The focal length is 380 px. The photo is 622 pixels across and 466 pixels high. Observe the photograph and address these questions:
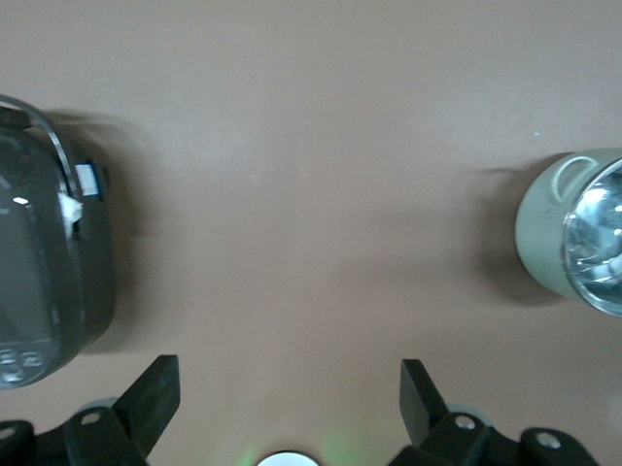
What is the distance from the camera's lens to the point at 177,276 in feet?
2.148

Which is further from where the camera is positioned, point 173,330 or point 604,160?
point 173,330

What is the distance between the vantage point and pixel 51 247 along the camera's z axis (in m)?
0.471

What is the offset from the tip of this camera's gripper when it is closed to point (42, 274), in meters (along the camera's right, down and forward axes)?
(-0.329, -0.016, 0.302)

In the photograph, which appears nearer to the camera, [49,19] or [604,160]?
[604,160]

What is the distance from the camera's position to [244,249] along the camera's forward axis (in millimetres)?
649

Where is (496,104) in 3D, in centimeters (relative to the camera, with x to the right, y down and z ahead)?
(30.0, -21.9, 61.5)

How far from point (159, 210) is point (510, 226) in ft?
1.978

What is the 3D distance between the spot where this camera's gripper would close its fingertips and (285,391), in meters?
0.579

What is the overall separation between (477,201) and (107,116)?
631 millimetres

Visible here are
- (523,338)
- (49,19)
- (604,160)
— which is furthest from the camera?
(523,338)

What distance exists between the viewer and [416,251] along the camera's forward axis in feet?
2.149

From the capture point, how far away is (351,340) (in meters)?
0.681

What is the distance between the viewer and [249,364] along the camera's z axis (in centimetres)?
68.6

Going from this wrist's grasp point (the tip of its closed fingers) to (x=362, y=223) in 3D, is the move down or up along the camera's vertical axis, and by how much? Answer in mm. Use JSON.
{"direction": "up", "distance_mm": 85}

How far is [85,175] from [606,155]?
736mm

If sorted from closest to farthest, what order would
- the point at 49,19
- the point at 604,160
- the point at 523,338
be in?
1. the point at 604,160
2. the point at 49,19
3. the point at 523,338

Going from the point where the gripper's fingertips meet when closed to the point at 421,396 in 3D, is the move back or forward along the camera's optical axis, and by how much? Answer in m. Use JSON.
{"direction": "back", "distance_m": 0.043}

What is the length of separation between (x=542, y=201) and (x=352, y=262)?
12.16 inches

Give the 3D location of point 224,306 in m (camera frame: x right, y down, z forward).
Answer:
(-0.157, 0.122, 0.666)

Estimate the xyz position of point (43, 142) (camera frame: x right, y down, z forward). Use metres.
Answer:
(-0.363, -0.128, 0.501)

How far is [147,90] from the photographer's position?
60.1cm

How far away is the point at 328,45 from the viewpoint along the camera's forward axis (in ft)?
1.954

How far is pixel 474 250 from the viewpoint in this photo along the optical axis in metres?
0.657

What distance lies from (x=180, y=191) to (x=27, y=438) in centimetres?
56.8

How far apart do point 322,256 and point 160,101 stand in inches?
14.45
